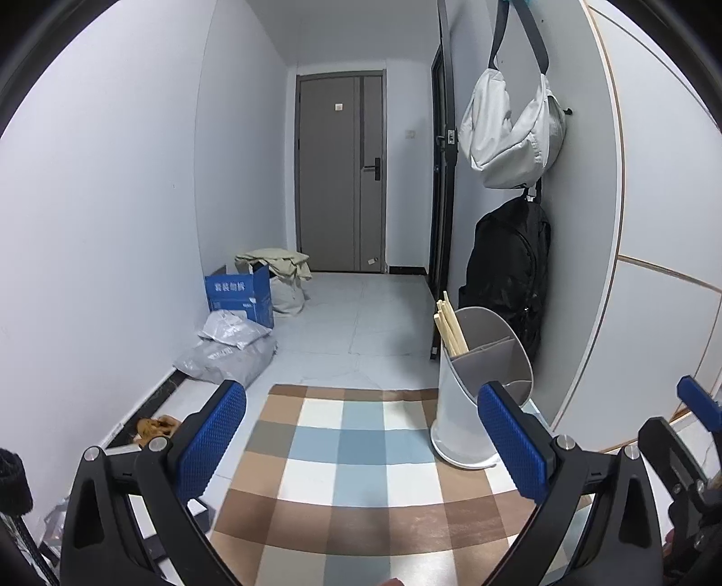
the surface at x=292, y=241 depth value	2.58 m.
the surface at x=410, y=274 depth value	2.65 m.
camera-to-surface at x=341, y=193 distance	2.43 m.
depth of the surface at x=234, y=309	1.31 m.
